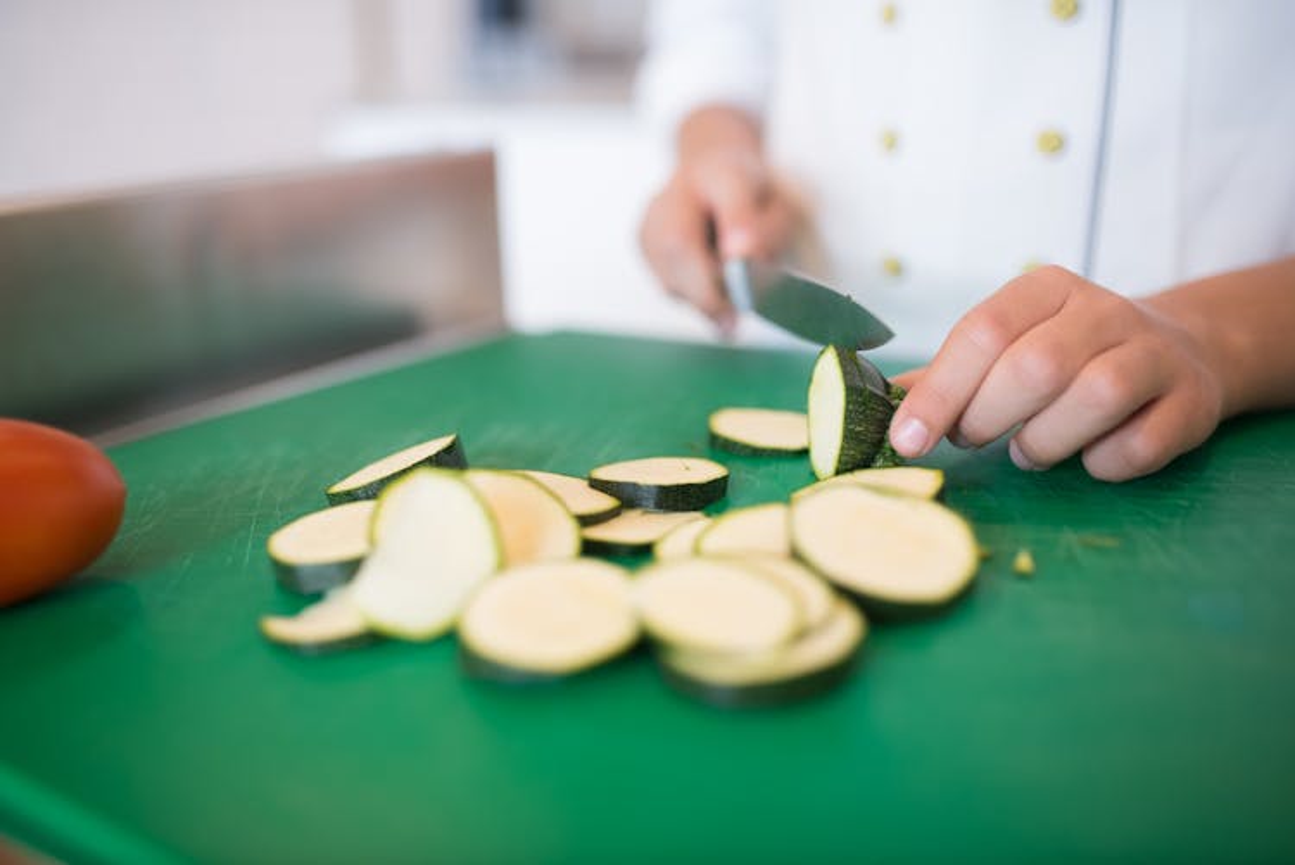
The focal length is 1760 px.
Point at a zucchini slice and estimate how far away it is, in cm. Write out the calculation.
Pixel: (772, 667)
Edge pixels: (675, 688), (862, 643)
Span in pixels = √((862 − 675)² + (688 − 643)²) = 192 px
Actual span ≈ 4.8 cm
Depth = focal length × actual span / span in pixels = 1760 × 4.8 / 192 = 44.0 cm
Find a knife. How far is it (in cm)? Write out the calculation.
Pixel: (802, 306)
Edge pixels: (724, 273), (888, 340)
Span in pixels = √((888 − 724)² + (340 − 273)²) = 177 px
Actual span ≈ 6.6 cm
Depth = focal length × actual span / span in pixels = 1760 × 6.6 / 177 = 65.6 cm
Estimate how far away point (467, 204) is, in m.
0.879
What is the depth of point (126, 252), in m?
0.685
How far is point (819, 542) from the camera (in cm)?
48.5
